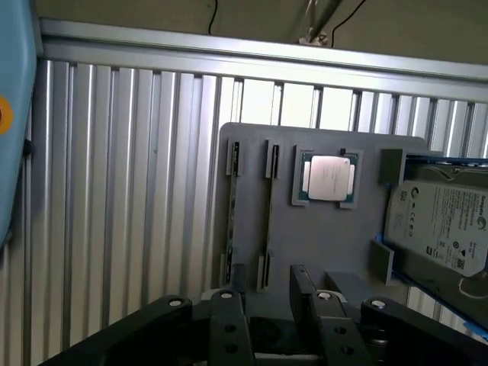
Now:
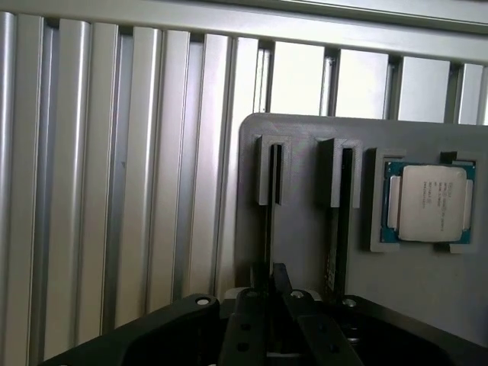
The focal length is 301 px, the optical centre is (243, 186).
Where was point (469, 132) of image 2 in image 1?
[356, 136]
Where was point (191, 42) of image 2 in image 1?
[195, 78]
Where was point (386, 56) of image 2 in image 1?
[312, 86]
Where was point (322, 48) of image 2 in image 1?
[272, 82]
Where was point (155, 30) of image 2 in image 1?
[174, 73]
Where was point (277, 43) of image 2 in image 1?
[245, 79]
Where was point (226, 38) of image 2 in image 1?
[215, 77]
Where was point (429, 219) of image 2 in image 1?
[326, 187]
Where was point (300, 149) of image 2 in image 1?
[255, 144]
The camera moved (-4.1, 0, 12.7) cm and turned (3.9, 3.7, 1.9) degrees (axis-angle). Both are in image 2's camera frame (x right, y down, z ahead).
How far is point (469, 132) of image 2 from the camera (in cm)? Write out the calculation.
Match in image 1: (356, 136)
Lens distortion: small
Without the rotation = (356, 136) rotated by (-3.9, -3.7, -1.9) degrees = (332, 154)
Parallax in x = 332 − 469 = -137 px
Pixels from centre = 332 − 243 = 89 px
Depth = (focal length × move right − pixels from centre × move ahead) / parallax = (301 × (-4.1) − 89 × 12.7) / (-137) = (-1234.1 − 1130.3) / (-137) = -2364.4 / (-137) = 17.3 cm
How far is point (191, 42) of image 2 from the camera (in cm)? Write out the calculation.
Match in image 1: (195, 78)
Lens distortion: small
Without the rotation = (195, 78) rotated by (-3.9, -3.7, -1.9) degrees = (173, 101)
Parallax in y = 101 − 42 = 59 px
Pixels from centre = 101 − 186 = -85 px
Depth = (focal length × move down − pixels from centre × move ahead) / parallax = (301 × 0 − (-85) × 12.7) / 59 = (0 − (-1079.5)) / 59 = 1079.5 / 59 = 18.3 cm
